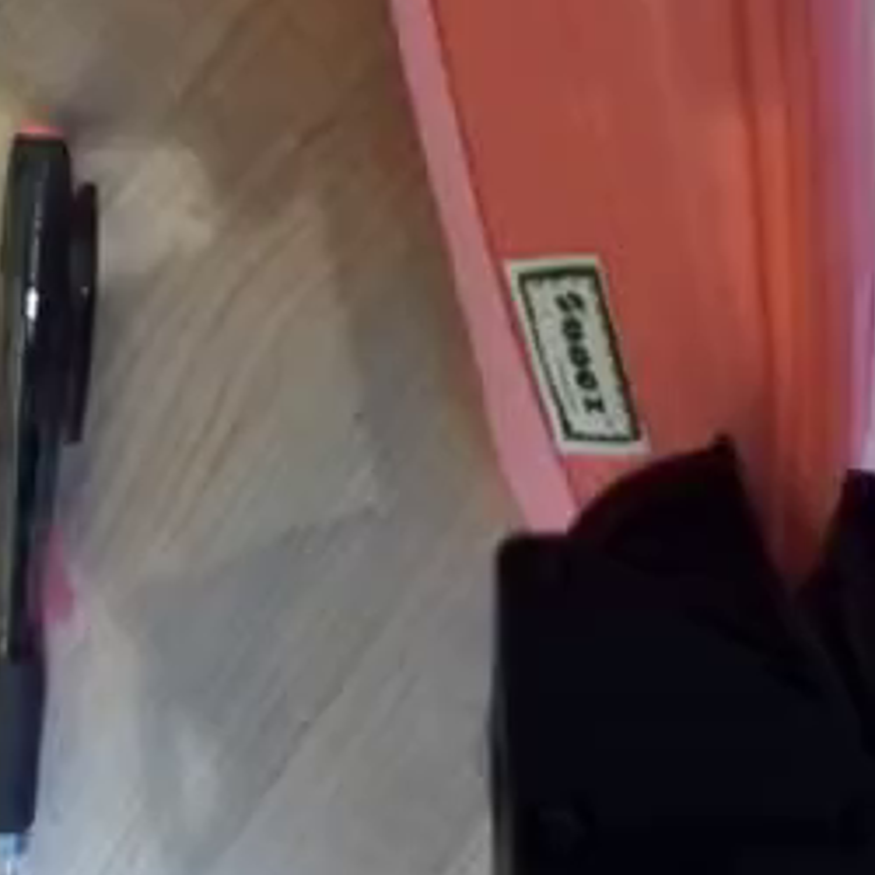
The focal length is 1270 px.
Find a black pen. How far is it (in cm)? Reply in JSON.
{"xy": [33, 509], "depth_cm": 23.0}
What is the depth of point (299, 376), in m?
0.249
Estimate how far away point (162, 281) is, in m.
0.239
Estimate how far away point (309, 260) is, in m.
0.246
